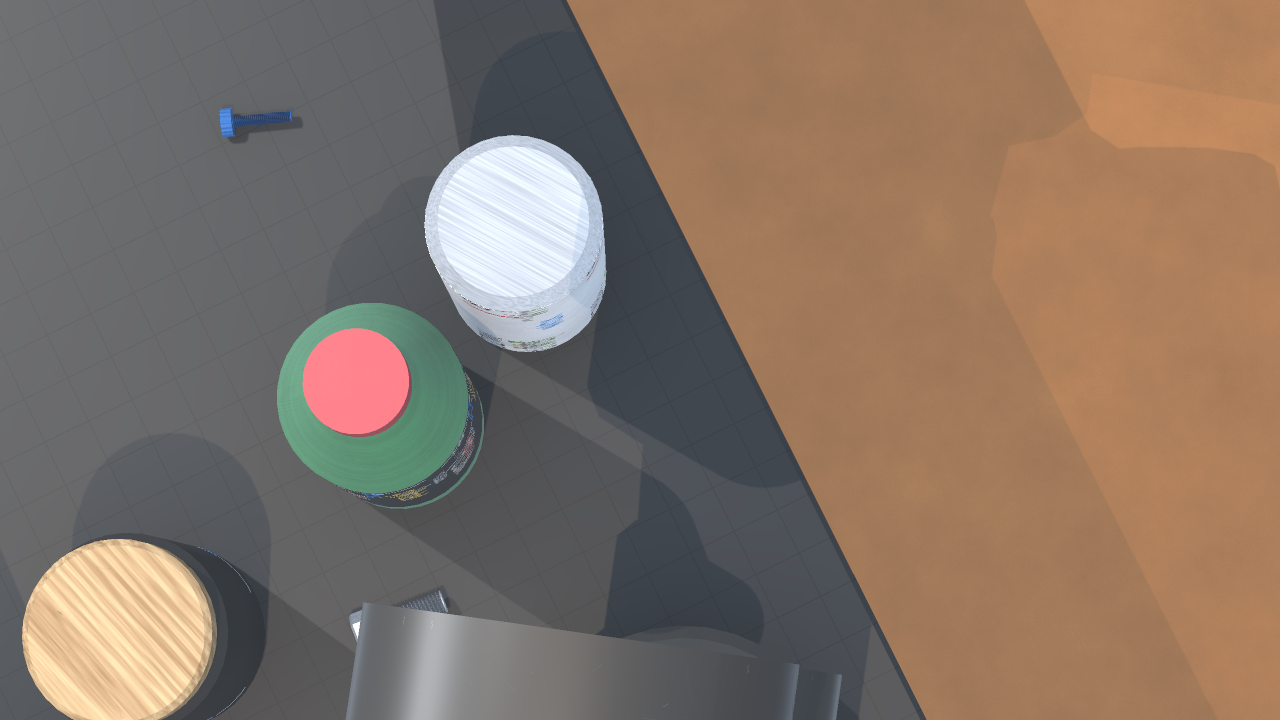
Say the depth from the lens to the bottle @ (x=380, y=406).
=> 0.890 meters
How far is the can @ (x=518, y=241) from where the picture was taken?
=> 0.936 meters
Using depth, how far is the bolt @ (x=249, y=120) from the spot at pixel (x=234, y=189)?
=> 0.024 meters
